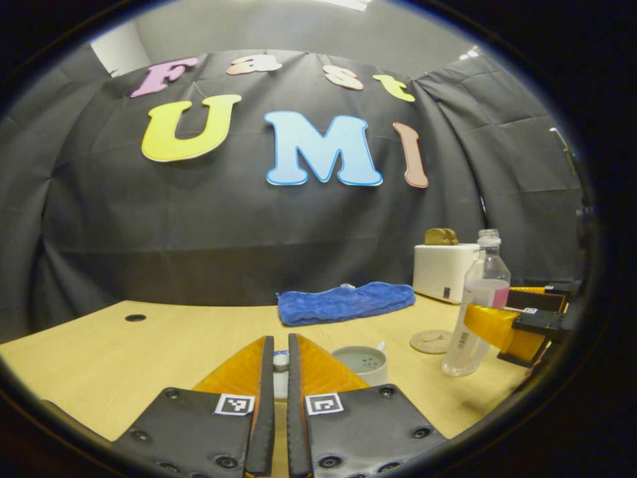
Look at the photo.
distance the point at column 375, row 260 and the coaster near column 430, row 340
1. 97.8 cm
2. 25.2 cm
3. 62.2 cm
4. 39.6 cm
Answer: 4.
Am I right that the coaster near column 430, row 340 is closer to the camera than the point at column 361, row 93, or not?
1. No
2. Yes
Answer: 2.
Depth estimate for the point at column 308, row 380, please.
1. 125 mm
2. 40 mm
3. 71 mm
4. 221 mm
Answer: 3.
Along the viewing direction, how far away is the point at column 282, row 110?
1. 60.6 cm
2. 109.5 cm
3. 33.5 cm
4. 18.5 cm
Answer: 1.
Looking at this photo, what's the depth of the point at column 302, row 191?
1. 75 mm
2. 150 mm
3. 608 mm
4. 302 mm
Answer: 3.
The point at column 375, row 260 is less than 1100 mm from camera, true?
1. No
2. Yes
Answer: 2.
